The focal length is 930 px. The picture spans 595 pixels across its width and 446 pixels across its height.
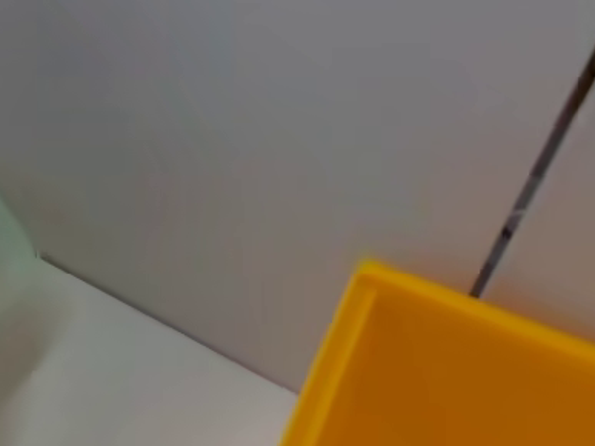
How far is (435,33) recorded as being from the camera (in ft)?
0.926

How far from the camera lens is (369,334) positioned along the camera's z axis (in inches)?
13.57

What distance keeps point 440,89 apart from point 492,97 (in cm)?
1.6

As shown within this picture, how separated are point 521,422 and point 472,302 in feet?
0.174

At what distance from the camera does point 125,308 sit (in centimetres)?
43.5

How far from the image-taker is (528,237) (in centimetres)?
31.6

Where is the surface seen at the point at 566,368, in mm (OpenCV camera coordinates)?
(91, 50, 323)

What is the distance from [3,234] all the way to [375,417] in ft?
0.563

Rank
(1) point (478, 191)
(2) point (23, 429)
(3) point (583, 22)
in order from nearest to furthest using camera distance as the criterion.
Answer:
1. (3) point (583, 22)
2. (1) point (478, 191)
3. (2) point (23, 429)

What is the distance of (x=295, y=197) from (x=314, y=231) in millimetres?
16

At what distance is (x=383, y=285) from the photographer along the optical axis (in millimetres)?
333

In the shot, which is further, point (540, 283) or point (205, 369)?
point (205, 369)

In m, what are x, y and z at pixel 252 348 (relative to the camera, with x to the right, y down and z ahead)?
(-0.020, 0.057, 0.417)

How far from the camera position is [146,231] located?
401 mm

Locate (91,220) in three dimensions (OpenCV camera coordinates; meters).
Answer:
(-0.093, -0.001, 0.414)

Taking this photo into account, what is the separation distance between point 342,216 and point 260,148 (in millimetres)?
39

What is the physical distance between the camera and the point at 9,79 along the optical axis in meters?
0.378

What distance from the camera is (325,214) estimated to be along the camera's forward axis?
1.143ft

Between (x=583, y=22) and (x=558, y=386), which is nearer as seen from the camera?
(x=583, y=22)

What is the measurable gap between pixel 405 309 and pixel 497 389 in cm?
4.5

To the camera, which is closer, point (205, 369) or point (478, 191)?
point (478, 191)

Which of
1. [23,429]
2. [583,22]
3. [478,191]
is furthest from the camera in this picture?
[23,429]

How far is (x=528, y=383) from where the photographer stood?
13.15 inches
